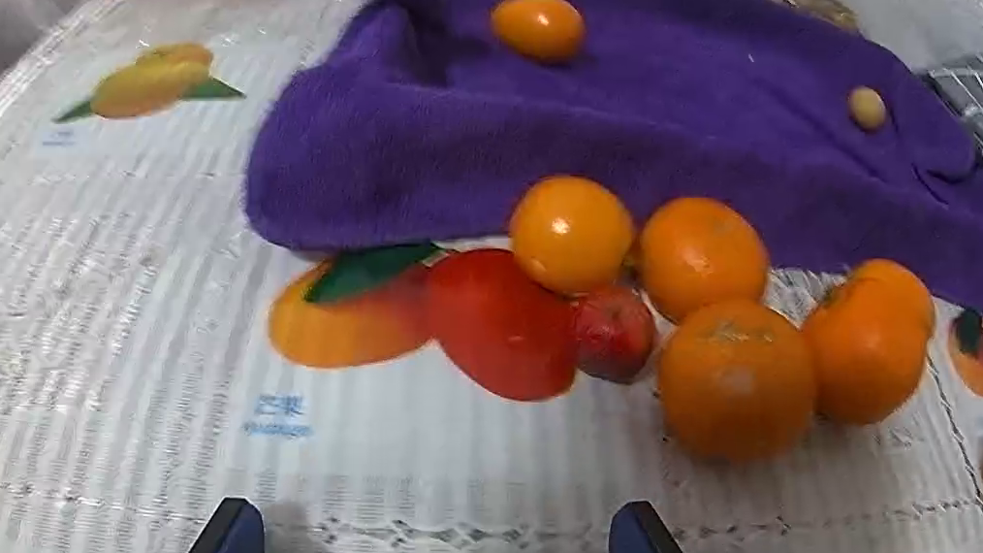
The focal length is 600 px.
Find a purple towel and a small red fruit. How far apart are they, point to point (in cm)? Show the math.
Purple towel: pixel (422, 130), depth ≈ 15.5 cm
Small red fruit: pixel (616, 327), depth ≈ 14.4 cm
Difference in the image plane ≈ 7.3 cm
Depth difference = 15.5 - 14.4 = 1.1 cm
Total distance = √(difference in the image plane² + depth difference²) = √(7.3² + 1.1²) = 7.4 cm
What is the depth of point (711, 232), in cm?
14.8
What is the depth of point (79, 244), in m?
0.17
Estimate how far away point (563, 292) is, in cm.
15.7
